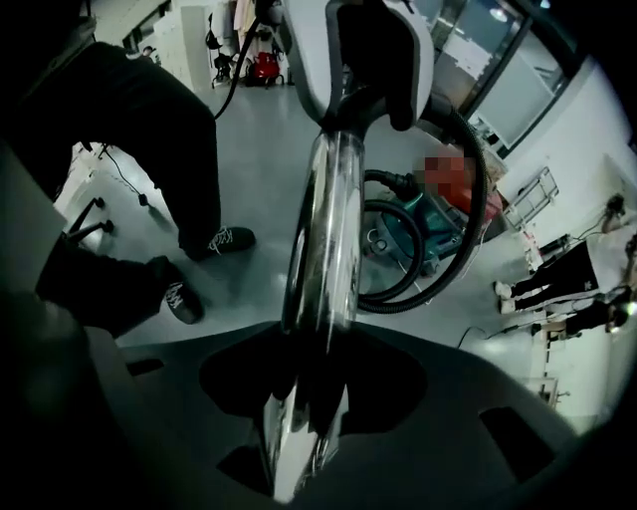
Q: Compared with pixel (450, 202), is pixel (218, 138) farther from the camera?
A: Yes.
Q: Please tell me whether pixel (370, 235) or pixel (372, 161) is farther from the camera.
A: Pixel (372, 161).
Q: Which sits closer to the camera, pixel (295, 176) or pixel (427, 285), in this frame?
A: Pixel (427, 285).
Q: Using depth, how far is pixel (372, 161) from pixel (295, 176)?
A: 605 millimeters.
